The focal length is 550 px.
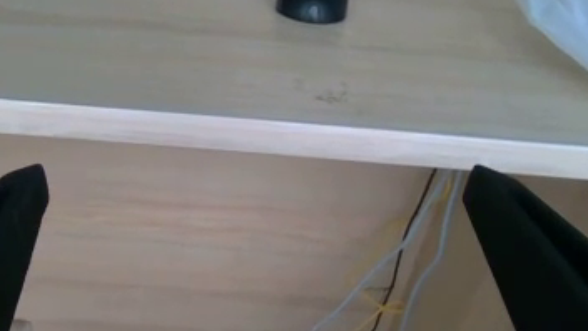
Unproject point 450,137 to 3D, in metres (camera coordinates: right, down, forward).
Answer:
(0.073, -0.013, 0.271)

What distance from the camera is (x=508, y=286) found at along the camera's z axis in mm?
118

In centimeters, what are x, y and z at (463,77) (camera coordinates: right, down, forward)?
(9.5, -5.0, 33.0)

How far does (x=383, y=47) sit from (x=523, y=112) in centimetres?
9.4

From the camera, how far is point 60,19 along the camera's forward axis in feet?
1.068

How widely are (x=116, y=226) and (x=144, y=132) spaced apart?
632 millimetres

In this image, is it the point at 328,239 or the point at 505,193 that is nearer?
the point at 505,193

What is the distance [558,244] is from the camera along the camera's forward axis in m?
0.110

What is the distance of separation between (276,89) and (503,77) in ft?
0.465

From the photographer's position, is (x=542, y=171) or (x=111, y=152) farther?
(x=111, y=152)

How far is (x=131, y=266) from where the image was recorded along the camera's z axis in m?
0.884

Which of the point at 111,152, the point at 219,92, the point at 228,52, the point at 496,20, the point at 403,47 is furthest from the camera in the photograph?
the point at 111,152

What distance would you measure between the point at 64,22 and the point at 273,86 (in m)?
0.144

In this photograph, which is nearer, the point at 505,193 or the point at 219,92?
the point at 505,193

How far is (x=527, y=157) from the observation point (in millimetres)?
280

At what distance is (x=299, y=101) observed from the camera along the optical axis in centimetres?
27.7

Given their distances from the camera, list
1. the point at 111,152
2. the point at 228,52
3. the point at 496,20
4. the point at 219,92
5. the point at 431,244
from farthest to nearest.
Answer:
the point at 431,244 → the point at 111,152 → the point at 496,20 → the point at 228,52 → the point at 219,92

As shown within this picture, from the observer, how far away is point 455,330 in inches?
30.58

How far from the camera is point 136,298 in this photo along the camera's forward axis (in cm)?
92.7

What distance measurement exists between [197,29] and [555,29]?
0.708 ft

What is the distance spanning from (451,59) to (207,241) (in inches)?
23.58

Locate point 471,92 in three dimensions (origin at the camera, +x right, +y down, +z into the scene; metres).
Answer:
(0.095, -0.039, 0.314)

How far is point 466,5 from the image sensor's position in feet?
1.472
